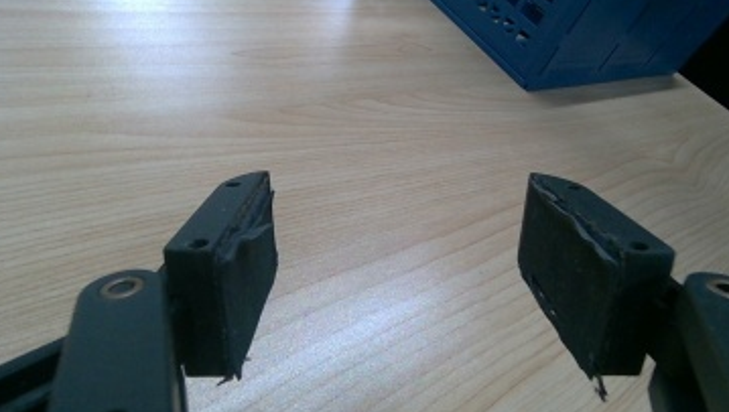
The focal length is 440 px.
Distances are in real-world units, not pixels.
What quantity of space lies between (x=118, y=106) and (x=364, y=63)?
0.15 metres

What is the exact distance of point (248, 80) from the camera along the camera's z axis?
0.25 m

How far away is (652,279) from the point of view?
0.07 meters

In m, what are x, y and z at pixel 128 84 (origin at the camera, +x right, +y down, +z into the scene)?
(-0.119, -0.062, 0.225)

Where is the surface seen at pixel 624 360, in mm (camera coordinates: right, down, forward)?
(47, 28, 78)

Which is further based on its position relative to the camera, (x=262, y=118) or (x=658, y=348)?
(x=262, y=118)

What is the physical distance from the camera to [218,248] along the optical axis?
0.07m

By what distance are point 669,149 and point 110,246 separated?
39.4 centimetres

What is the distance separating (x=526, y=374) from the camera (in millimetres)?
180

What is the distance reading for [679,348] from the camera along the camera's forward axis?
6.9 cm

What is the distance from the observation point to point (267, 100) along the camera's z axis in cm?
24.7

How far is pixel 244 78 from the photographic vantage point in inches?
10.00

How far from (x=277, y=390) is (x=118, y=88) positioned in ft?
0.56

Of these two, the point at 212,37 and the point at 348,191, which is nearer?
the point at 348,191

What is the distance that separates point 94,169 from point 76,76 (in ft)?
0.21

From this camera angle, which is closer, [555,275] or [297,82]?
[555,275]

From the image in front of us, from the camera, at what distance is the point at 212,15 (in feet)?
0.94
